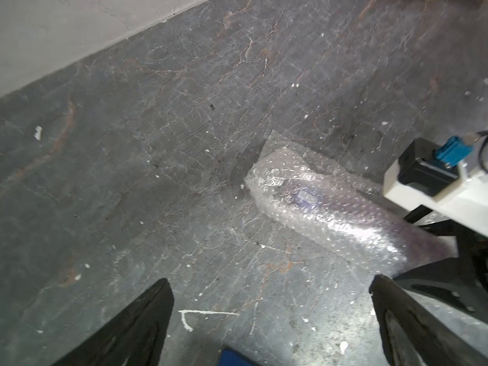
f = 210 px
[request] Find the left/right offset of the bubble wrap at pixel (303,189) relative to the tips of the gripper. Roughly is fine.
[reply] Right: 37 millimeters.
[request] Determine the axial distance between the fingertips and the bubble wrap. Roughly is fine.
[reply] ~136 millimeters.
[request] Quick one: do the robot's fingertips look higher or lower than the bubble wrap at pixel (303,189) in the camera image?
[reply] Lower.
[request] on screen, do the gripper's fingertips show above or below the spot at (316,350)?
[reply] Above.
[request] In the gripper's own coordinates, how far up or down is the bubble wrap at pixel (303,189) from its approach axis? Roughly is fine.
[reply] Down: 29 millimeters.
